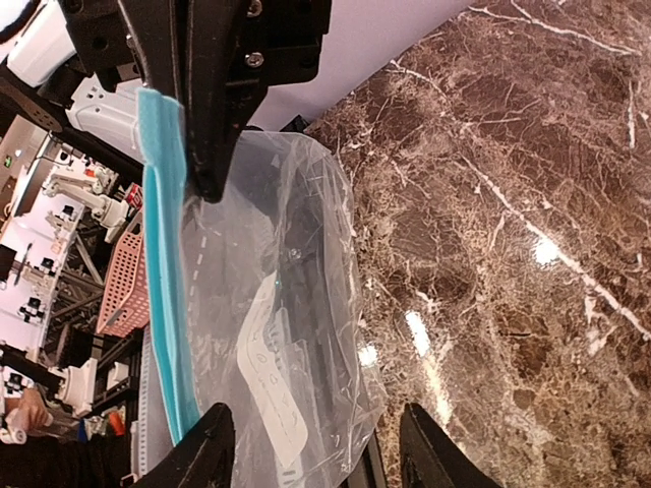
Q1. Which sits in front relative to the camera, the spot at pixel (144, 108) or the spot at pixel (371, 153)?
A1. spot at pixel (144, 108)

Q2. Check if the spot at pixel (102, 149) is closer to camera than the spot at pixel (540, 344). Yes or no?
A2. no

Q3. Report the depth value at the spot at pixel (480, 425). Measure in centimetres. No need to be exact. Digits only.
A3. 22

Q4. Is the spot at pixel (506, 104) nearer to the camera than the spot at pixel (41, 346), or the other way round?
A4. spot at pixel (506, 104)

